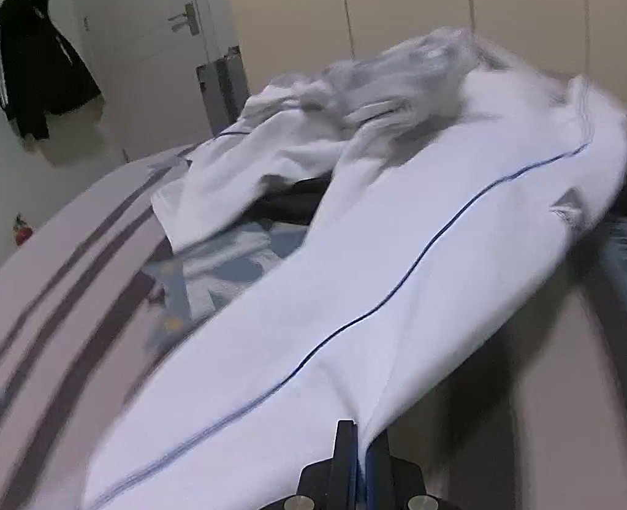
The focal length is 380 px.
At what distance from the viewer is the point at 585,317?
0.620ft

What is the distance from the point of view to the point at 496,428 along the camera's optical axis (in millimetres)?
146

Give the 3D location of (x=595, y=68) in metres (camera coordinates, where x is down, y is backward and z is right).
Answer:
(-0.691, -0.892, 0.883)

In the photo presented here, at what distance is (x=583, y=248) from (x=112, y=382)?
37.5 cm

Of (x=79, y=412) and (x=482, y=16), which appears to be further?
(x=482, y=16)

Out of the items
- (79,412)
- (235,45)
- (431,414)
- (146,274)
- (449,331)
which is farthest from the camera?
(235,45)

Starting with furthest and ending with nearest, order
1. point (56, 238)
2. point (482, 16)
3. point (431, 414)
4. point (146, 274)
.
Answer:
1. point (482, 16)
2. point (56, 238)
3. point (146, 274)
4. point (431, 414)

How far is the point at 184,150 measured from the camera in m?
0.771

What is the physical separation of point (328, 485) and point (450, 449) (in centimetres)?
9.0

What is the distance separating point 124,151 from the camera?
7.275ft

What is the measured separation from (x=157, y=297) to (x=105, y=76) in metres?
2.309

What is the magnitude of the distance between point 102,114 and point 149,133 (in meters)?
0.386

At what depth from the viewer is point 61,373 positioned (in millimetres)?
259

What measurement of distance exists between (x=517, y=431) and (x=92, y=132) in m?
2.526

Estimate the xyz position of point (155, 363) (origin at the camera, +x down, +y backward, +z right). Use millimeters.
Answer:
(71, -244, -114)

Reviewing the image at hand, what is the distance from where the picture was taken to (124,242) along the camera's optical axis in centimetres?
44.1

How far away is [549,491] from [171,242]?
0.394 metres

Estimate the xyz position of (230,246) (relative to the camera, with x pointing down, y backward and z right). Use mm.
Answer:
(-10, -360, -80)

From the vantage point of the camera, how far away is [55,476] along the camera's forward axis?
17.1cm

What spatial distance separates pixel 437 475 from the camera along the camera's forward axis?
134mm

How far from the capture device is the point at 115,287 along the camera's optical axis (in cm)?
35.3

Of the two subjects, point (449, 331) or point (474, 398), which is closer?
point (449, 331)

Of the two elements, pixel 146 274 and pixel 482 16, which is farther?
pixel 482 16
